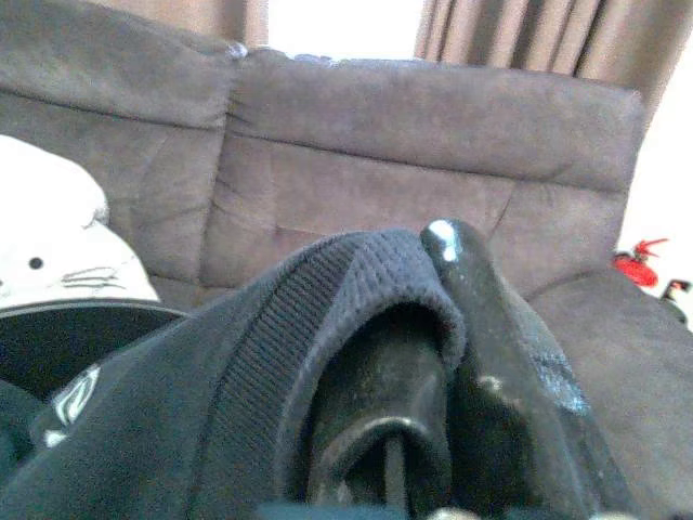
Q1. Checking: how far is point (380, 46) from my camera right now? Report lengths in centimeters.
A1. ~107.8 centimeters

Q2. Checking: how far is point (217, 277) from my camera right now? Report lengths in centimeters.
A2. ~88.2 centimeters

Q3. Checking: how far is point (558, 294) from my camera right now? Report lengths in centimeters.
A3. ~85.3 centimeters

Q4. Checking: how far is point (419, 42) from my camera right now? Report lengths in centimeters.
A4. ~103.6 centimeters

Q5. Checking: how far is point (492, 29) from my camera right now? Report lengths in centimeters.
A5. ~103.6 centimeters

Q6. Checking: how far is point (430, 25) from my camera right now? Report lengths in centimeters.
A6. ~102.6 centimeters

